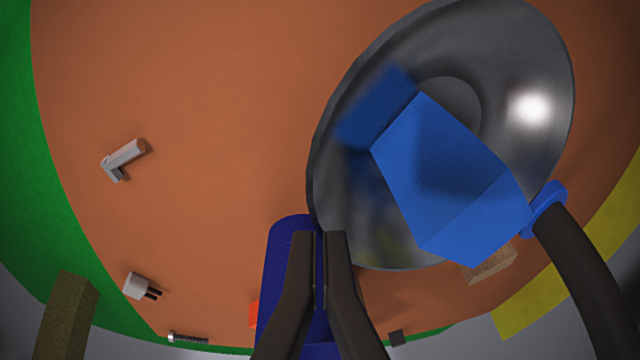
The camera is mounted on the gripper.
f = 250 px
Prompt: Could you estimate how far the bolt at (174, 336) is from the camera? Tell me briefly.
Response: It's about 32.3 cm away.

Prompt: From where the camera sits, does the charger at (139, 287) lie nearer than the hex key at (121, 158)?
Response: no

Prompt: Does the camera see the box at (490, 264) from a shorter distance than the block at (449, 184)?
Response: no

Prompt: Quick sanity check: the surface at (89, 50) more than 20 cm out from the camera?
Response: no

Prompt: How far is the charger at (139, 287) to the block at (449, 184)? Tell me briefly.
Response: Approximately 28.9 cm.

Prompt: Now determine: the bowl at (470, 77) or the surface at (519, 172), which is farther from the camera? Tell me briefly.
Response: It would be the surface at (519, 172).

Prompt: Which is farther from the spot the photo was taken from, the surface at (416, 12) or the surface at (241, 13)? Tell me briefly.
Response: That would be the surface at (241, 13).

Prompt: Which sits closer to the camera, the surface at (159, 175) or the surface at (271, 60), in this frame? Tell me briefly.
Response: It's the surface at (271, 60).

